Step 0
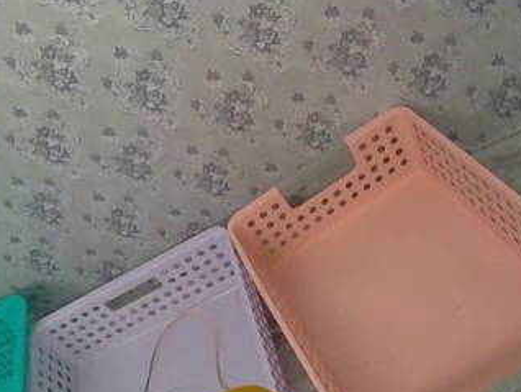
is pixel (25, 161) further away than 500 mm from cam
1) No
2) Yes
2

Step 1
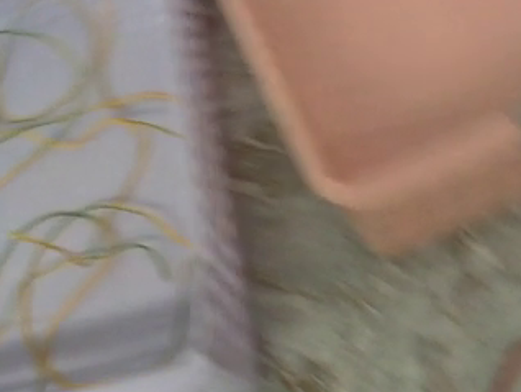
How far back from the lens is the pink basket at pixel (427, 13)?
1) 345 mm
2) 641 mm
1

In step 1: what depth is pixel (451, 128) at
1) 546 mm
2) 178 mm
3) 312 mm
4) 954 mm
3

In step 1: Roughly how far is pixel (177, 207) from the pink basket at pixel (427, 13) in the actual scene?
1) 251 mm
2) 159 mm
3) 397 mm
2

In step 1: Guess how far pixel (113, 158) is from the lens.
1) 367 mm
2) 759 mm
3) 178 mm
1

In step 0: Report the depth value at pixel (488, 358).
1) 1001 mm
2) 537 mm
2

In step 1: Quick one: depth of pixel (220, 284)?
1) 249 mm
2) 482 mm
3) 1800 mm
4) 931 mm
1

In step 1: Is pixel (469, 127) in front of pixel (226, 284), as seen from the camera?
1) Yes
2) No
2

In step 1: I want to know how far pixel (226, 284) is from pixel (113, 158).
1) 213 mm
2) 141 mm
2

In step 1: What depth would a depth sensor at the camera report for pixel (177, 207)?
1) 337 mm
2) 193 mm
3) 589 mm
1

